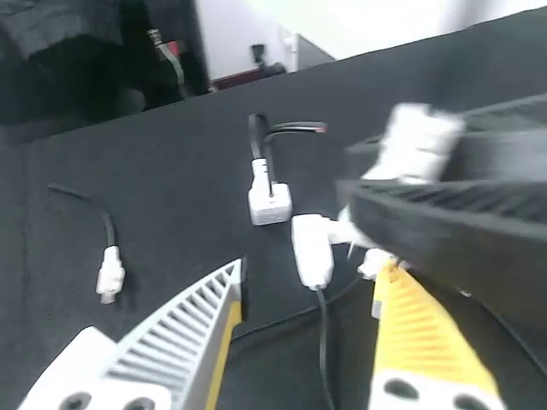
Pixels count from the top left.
Please identify which of pixel (x=366, y=288) and pixel (x=511, y=96) is nearest the camera. -> pixel (x=366, y=288)
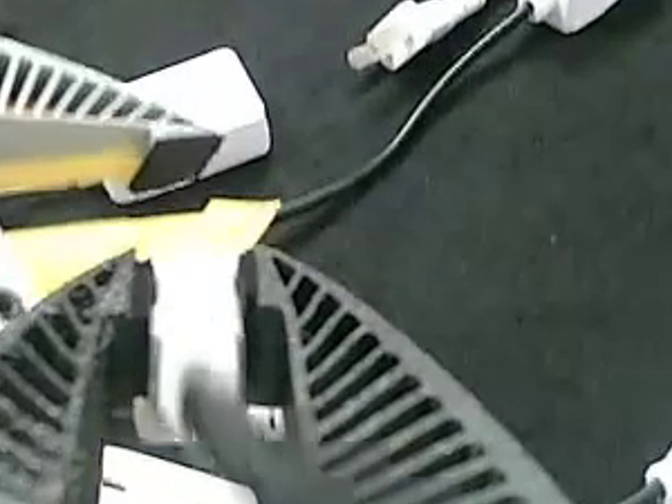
Please identify which of pixel (x=670, y=502) and pixel (x=484, y=41) is nearest the camera. -> pixel (x=670, y=502)
